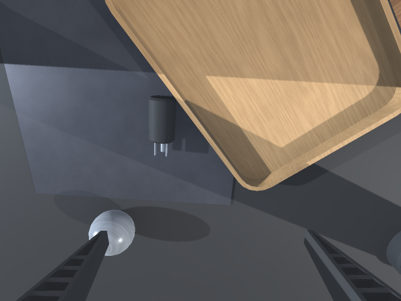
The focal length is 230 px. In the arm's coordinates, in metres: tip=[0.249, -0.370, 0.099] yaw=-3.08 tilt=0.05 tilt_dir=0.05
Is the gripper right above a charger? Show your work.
Charger: pixel (161, 121)
Going straight down, the gripper lands at: (207, 139)
Error right in the picture: about -0.048 m
Error up in the picture: about 0.029 m
Picture right, in the arm's axes = (cos(yaw), sin(yaw)) = (cos(-3.08), sin(-3.08)) = (-0.998, -0.062)
Picture up, in the arm's axes = (-sin(yaw), cos(yaw)) = (0.062, -0.998)
Move = error right * picture right + error up * picture up = -0.048 * (-0.998, -0.062) + 0.029 * (0.062, -0.998) = (0.050, -0.026) m
New position = tip + move = (0.249, -0.370) + (0.050, -0.026) = (0.299, -0.396) m
Distance to move = sqrt(0.050^2 + (-0.026)^2) = 0.056 m
Lined up (within 0.02 m)? 0.056 >= 0.02, so no
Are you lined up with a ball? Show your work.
Ball: pixel (116, 230)
Going straight down, the gripper lands at: (207, 139)
Error right in the picture: about -0.106 m
Error up in the picture: about -0.099 m
Picture right, in the arm's axes = (cos(yaw), sin(yaw)) = (cos(-3.08), sin(-3.08)) = (-0.998, -0.062)
Picture up, in the arm's axes = (-sin(yaw), cos(yaw)) = (0.062, -0.998)
Move = error right * picture right + error up * picture up = -0.106 * (-0.998, -0.062) + (-0.099) * (0.062, -0.998) = (0.100, 0.105) m
New position = tip + move = (0.249, -0.370) + (0.100, 0.105) = (0.349, -0.265) m
Distance to move = sqrt(0.100^2 + 0.105^2) = 0.145 m
Lined up (within 0.02 m)? 0.145 >= 0.02, so no
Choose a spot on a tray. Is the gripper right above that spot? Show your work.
Tray: pixel (272, 75)
Going straight down, the gripper lands at: (207, 139)
Error right in the picture: about 0.067 m
Error up in the picture: about 0.074 m
Picture right, in the arm's axes = (cos(yaw), sin(yaw)) = (cos(-3.08), sin(-3.08)) = (-0.998, -0.062)
Picture up, in the arm's axes = (-sin(yaw), cos(yaw)) = (0.062, -0.998)
Move = error right * picture right + error up * picture up = 0.067 * (-0.998, -0.062) + 0.074 * (0.062, -0.998) = (-0.062, -0.078) m
New position = tip + move = (0.249, -0.370) + (-0.062, -0.078) = (0.187, -0.448) m
Distance to move = sqrt((-0.062)^2 + (-0.078)^2) = 0.100 m
Lined up (within 0.02 m)? 0.100 >= 0.02, so no
